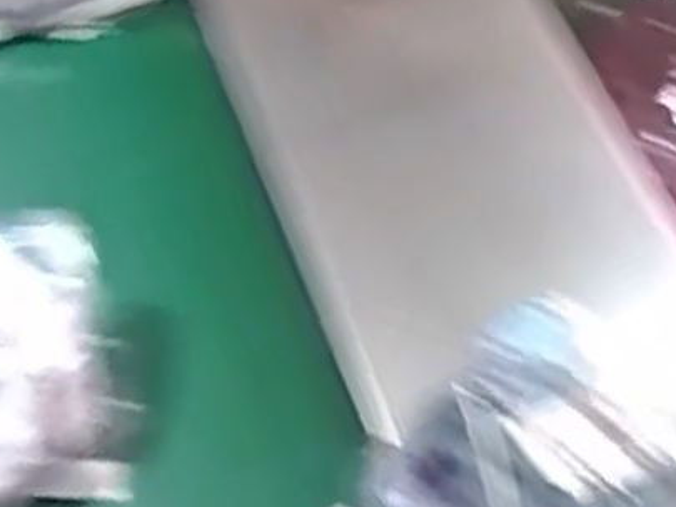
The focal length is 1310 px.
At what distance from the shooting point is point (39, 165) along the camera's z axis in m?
1.10

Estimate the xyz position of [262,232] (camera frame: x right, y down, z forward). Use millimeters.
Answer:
(-64, -18, 1122)

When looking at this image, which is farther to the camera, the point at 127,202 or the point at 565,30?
the point at 565,30

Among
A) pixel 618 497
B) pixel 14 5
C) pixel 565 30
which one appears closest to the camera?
pixel 618 497

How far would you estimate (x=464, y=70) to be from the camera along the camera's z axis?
53.91 inches

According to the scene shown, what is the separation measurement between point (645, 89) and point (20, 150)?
0.65m

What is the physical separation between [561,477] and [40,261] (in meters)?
0.38

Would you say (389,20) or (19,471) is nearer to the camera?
(19,471)

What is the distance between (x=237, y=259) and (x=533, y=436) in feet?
1.73

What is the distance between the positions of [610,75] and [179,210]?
498mm

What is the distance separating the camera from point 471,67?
1.36 meters

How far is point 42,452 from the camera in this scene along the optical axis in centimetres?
81.7

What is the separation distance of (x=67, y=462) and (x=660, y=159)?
73.8cm

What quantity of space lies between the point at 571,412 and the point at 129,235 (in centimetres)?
54.9

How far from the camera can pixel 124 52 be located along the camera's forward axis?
1.08 m

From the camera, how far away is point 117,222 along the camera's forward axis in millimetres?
1104

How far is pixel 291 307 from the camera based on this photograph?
112.6cm

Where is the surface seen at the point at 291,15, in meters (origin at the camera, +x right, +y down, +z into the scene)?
(-0.048, -0.245, 1.347)

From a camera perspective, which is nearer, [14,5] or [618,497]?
[618,497]

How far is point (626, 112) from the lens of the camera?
4.417 ft

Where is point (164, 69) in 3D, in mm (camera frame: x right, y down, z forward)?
(-144, -153, 1085)

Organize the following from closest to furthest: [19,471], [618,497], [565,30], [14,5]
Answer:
1. [618,497]
2. [19,471]
3. [14,5]
4. [565,30]

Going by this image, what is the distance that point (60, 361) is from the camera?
0.81 metres
